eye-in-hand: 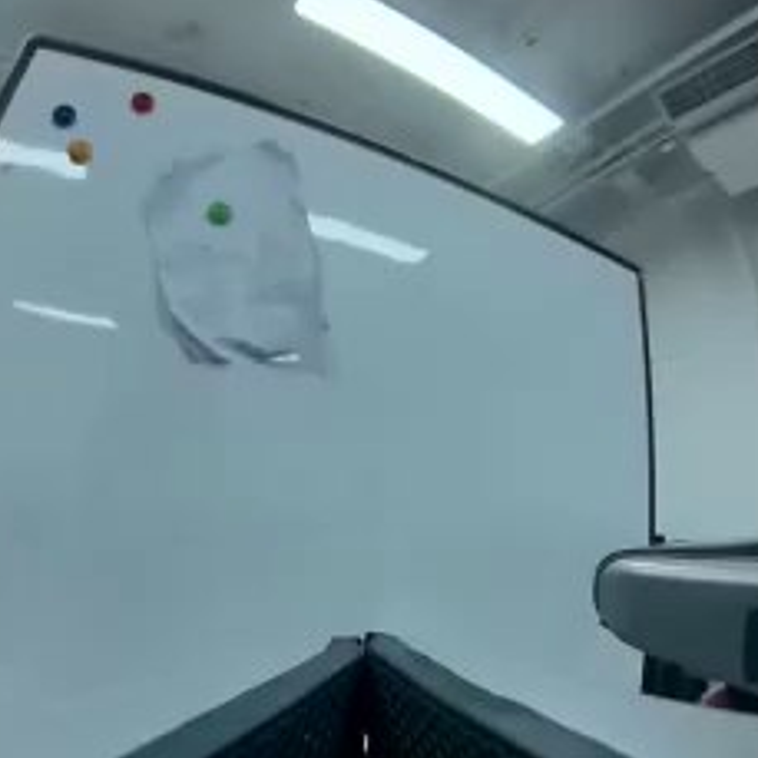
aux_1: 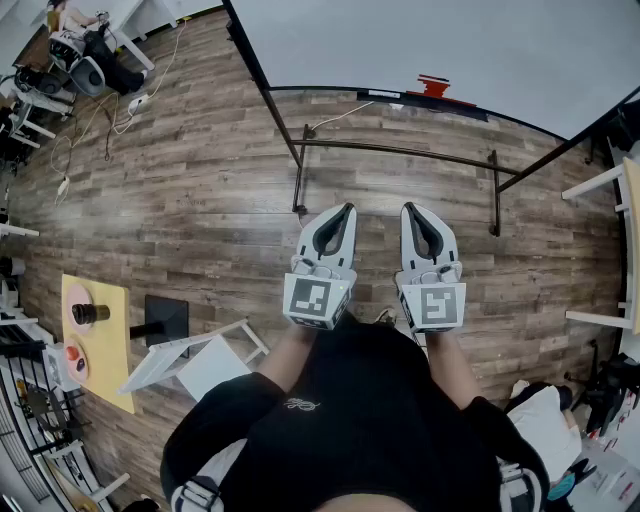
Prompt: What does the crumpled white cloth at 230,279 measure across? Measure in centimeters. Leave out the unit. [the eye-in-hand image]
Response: 21.6

